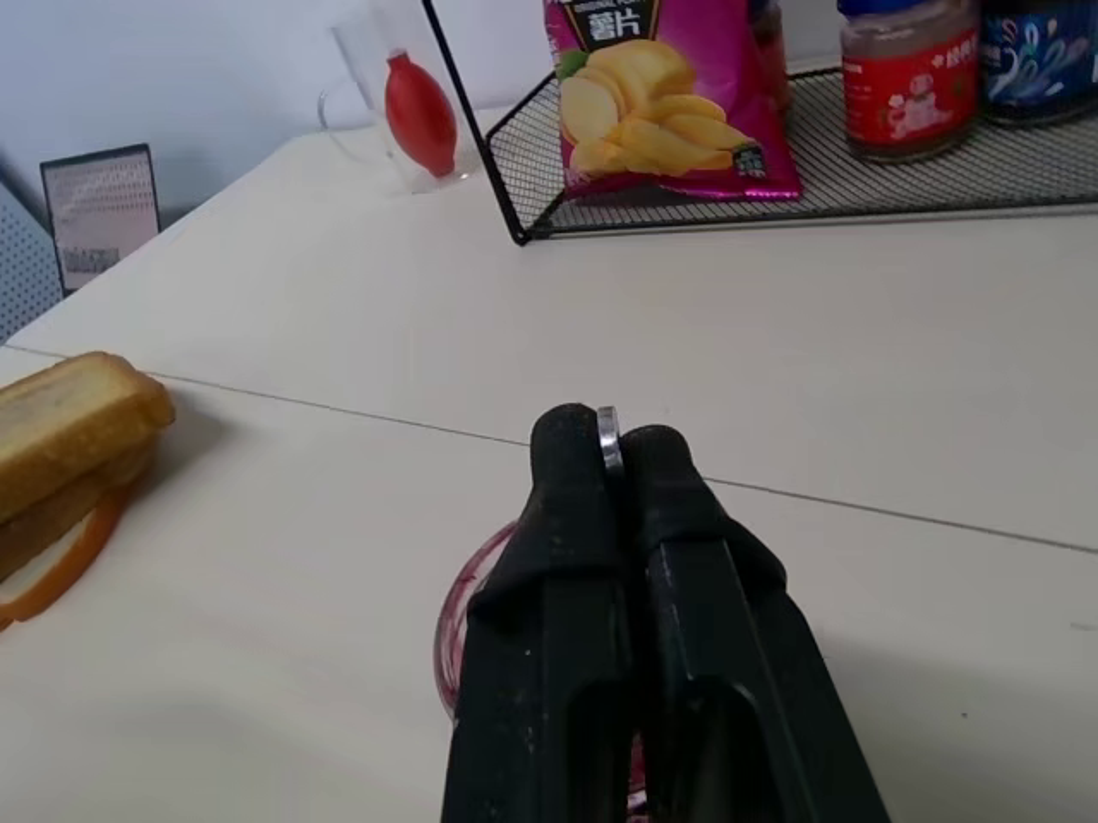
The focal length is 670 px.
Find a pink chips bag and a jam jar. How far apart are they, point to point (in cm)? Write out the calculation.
Pink chips bag: at (664, 103), depth ≈ 33.4 cm
Jam jar: at (910, 50), depth ≈ 31.0 cm
Gap in the image plane ≈ 11.1 cm
Depth gap = 33.4 - 31.0 = 2.4 cm
Total distance = √(gap in the image plane² + depth gap²) = √(11.1² + 2.4²) = 11.4 cm
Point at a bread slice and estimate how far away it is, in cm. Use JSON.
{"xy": [86, 410], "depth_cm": 32.7}
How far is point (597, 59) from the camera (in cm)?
33.9
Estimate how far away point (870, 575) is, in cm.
19.0
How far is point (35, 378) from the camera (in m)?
0.40
